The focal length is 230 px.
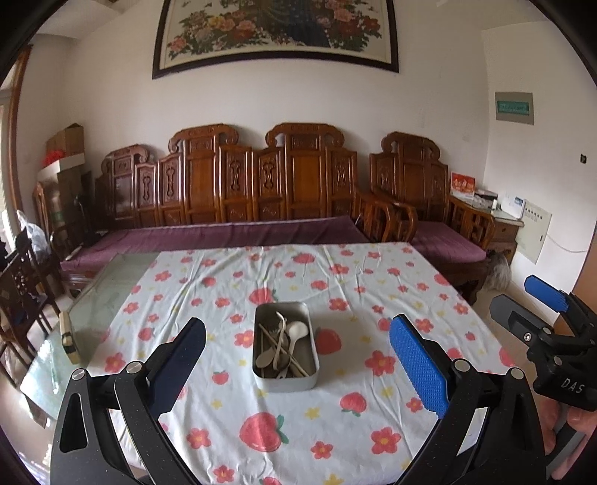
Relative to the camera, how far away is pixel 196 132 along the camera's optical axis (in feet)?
4.244

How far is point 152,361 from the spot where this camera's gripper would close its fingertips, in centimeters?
8.4

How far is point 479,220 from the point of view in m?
1.180

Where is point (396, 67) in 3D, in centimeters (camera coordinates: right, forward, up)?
(72.4, 115.0, 136.8)

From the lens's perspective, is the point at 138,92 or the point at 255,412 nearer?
the point at 255,412

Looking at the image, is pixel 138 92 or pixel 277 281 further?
pixel 138 92

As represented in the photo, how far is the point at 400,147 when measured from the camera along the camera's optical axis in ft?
4.634

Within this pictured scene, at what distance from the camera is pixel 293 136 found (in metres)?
1.369

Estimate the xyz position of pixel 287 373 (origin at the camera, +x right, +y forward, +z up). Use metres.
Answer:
(-0.022, 0.417, -0.240)

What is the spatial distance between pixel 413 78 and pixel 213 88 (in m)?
1.472

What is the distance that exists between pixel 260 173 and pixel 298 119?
1.496 feet

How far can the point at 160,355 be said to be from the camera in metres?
0.075

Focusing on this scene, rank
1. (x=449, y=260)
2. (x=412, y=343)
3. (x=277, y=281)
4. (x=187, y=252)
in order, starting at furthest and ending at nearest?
(x=449, y=260) > (x=187, y=252) > (x=277, y=281) > (x=412, y=343)

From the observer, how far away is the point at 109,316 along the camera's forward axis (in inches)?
19.78

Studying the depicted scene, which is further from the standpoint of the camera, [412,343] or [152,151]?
[152,151]

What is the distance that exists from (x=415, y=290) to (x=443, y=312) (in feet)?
0.406

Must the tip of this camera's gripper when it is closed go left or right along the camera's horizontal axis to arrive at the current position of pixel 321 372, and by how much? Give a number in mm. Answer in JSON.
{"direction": "right", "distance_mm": 47}

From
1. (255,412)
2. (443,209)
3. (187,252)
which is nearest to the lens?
(255,412)

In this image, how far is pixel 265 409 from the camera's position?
343 millimetres

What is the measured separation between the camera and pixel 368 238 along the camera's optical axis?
1.274 metres

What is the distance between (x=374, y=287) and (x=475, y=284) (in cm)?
108.9

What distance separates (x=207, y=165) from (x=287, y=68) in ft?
2.853

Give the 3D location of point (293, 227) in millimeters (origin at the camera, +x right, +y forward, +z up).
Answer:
(-26, 1372, 162)

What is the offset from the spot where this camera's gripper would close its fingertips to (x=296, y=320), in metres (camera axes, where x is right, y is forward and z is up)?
(-0.003, 0.419, -0.129)

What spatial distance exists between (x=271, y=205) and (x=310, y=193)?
268 mm

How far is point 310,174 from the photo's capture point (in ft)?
4.753

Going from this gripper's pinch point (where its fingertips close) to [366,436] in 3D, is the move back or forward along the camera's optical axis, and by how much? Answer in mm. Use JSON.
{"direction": "forward", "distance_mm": 158}
